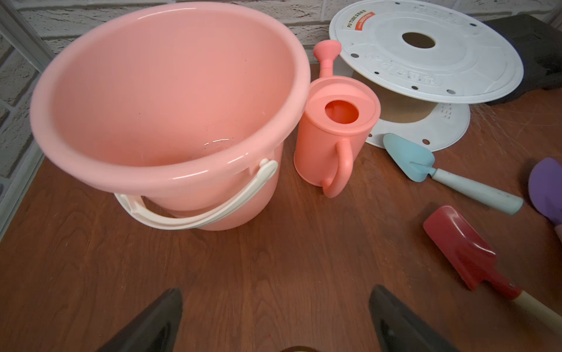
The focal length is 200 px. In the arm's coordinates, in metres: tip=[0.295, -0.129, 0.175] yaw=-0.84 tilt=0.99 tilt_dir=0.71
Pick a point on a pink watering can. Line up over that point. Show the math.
Pink watering can: pixel (342, 110)
Spot straight below the gripper: (271, 299)
Gap right in the picture ≈ 0.084 m
Gap up in the picture ≈ 0.192 m
Picture right, in the arm's axes = (cos(yaw), sin(yaw)) = (cos(-0.84), sin(-0.84)) = (0.667, -0.745)
Picture up, in the arm's axes = (-sin(yaw), cos(yaw)) = (0.745, 0.667)
Move = gap right × picture right + gap up × picture up = 0.084 × (0.667, -0.745) + 0.192 × (0.745, 0.667) = (0.199, 0.065) m
Target = tip + move = (0.295, -0.129) + (0.199, 0.065) = (0.494, -0.064) m
Distance to move = √(0.199² + 0.065²) = 0.209 m
Lined up already (within 0.02 m)? 0.209 ≥ 0.02, so no
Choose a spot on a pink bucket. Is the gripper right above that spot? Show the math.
Pink bucket: pixel (168, 101)
Spot straight below the gripper: (271, 299)
Gap right in the picture ≈ -0.137 m
Gap up in the picture ≈ 0.208 m
Picture right, in the arm's axes = (cos(yaw), sin(yaw)) = (cos(-0.84), sin(-0.84)) = (0.667, -0.745)
Picture up, in the arm's axes = (-sin(yaw), cos(yaw)) = (0.745, 0.667)
Move = gap right × picture right + gap up × picture up = -0.137 × (0.667, -0.745) + 0.208 × (0.745, 0.667) = (0.064, 0.241) m
Target = tip + move = (0.295, -0.129) + (0.064, 0.241) = (0.359, 0.112) m
Distance to move = √(0.064² + 0.241²) = 0.249 m
Lined up (within 0.02 m)? 0.249 ≥ 0.02, so no
